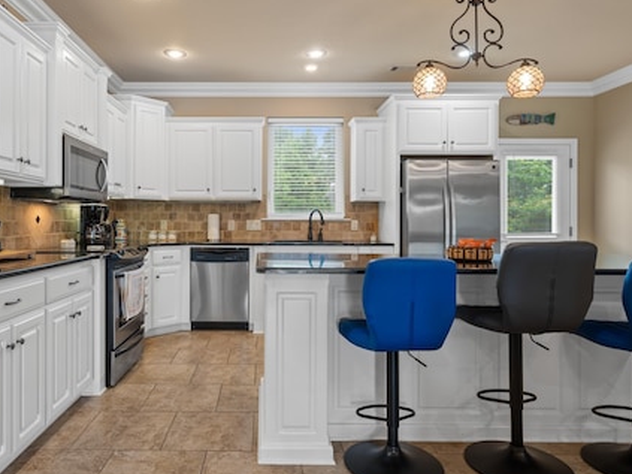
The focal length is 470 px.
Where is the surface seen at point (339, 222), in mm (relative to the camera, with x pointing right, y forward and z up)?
(261, 5703, 185)

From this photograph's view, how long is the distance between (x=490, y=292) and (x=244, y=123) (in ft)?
11.3

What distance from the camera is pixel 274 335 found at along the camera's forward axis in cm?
236

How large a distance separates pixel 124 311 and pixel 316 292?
69.8 inches

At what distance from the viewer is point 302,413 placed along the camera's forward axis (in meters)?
2.40

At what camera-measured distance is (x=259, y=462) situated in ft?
7.74

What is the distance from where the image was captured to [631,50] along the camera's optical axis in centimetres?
468

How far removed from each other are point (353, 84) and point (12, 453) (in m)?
4.73

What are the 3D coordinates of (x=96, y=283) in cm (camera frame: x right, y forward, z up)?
(-152, 314, -32)

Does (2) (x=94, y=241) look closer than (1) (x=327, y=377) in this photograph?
No

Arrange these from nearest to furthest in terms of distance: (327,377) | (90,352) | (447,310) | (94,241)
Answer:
(447,310), (327,377), (90,352), (94,241)

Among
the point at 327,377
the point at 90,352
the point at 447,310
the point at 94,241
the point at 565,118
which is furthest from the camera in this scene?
the point at 565,118

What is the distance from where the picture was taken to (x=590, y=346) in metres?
2.77

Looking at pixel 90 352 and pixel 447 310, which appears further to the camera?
pixel 90 352

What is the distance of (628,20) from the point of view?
396 centimetres

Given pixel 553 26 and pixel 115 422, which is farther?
pixel 553 26

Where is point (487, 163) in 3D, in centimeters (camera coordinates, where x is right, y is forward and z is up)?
(171, 502, 75)

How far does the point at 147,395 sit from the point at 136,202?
9.32ft

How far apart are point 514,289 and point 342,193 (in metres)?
3.65

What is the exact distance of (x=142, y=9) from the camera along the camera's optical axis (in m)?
3.33

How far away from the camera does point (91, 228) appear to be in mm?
3934

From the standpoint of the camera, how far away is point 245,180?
5.28 m

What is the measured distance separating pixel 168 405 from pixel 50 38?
2530 mm
